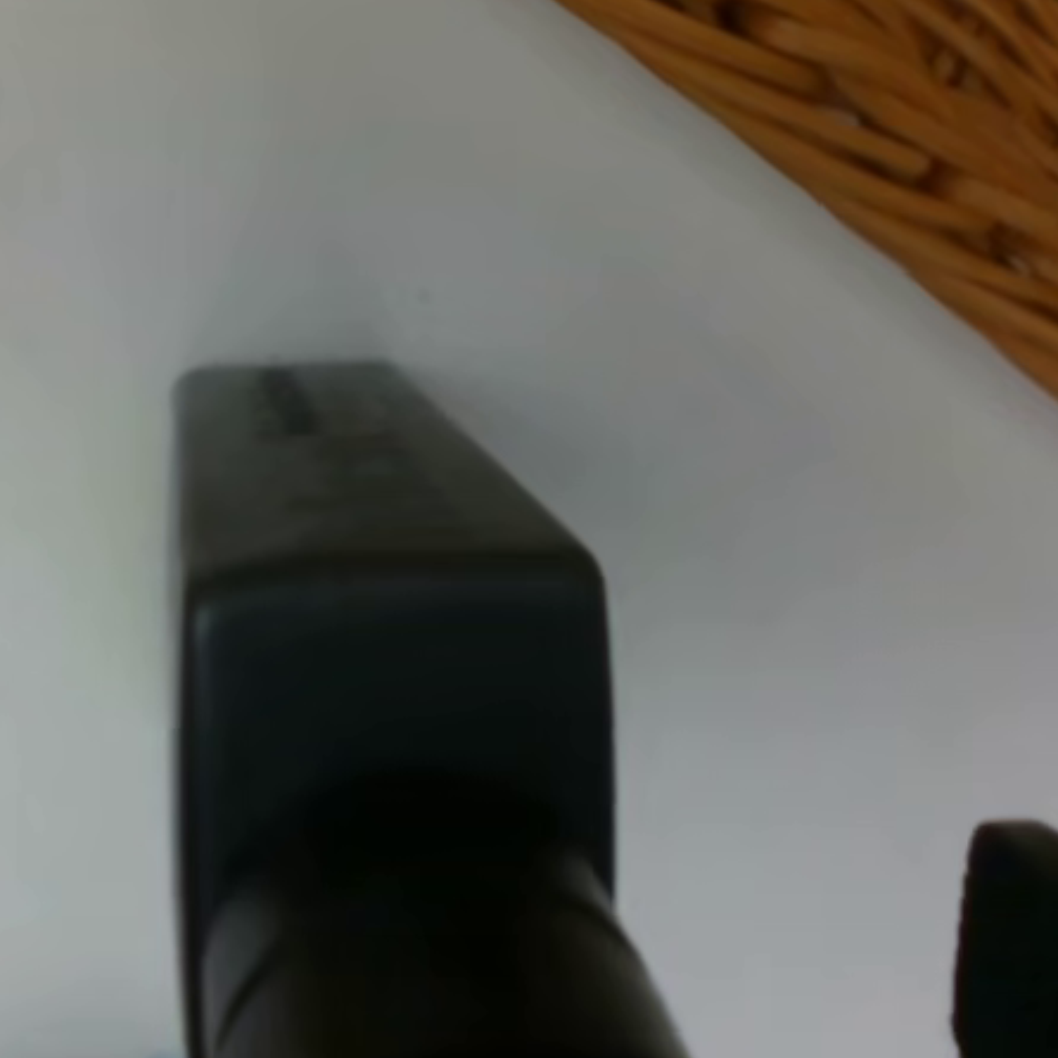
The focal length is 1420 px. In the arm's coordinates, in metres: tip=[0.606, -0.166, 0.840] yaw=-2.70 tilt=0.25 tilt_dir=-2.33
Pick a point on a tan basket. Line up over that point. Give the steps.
Tan basket: pixel (926, 134)
Where the gripper would land: (234, 557)
Error right in the picture ≈ 0.061 m
Error up in the picture ≈ 0.061 m
Picture right, in the arm's axes = (cos(yaw), sin(yaw)) = (cos(-2.70), sin(-2.70)) = (-0.904, -0.427)
Picture up, in the arm's axes = (-sin(yaw), cos(yaw)) = (0.427, -0.904)
Move = error right × picture right + error up × picture up = 0.061 × (-0.904, -0.427) + 0.061 × (0.427, -0.904) = (-0.029, -0.081) m
Target = tip + move = (0.606, -0.166) + (-0.029, -0.081) = (0.577, -0.247) m
Length of the move = √((-0.029)² + (-0.081)²) = 0.086 m
Lined up to begin with (within 0.02 m)? 0.086 ≥ 0.02, so no
